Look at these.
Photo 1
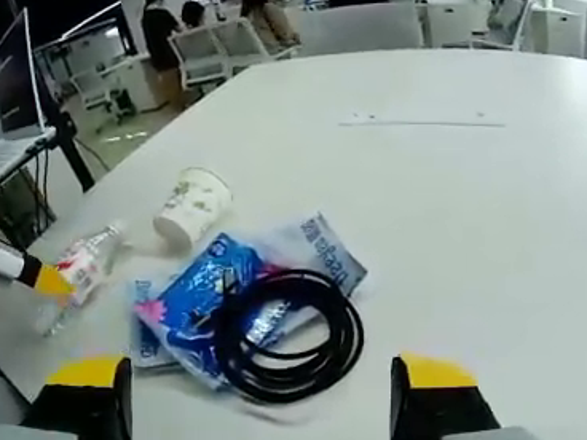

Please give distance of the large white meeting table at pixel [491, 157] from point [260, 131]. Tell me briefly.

Approximately 40.5 centimeters.

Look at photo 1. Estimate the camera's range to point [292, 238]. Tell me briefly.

33.9 centimeters or so.

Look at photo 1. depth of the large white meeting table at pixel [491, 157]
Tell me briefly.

The depth is 40.1 centimeters.

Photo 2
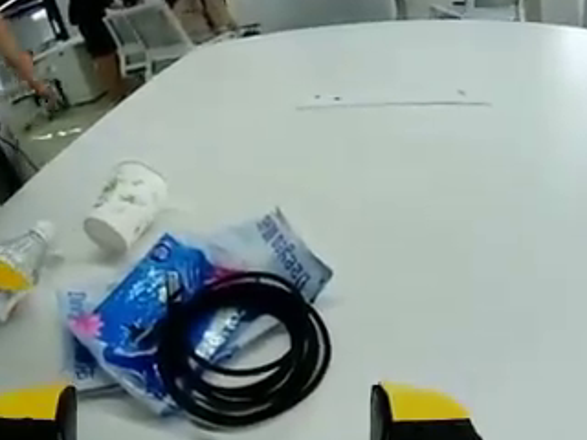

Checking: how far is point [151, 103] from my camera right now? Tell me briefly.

Its depth is about 75.0 centimeters.

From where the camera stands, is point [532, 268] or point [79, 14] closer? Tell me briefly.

Looks like point [532, 268].

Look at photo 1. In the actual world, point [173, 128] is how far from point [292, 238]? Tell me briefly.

Close to 56.9 centimeters.

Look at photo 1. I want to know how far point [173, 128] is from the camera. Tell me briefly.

It's 76.3 centimeters away.

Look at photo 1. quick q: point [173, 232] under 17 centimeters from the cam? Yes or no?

no

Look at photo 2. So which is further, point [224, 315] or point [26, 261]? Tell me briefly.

Farther: point [26, 261]

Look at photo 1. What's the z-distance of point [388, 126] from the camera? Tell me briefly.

Depth: 52.8 centimeters.

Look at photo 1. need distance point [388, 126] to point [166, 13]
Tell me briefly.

Close to 346.2 centimeters.

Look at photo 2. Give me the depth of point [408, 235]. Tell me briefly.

Approximately 32.4 centimeters.

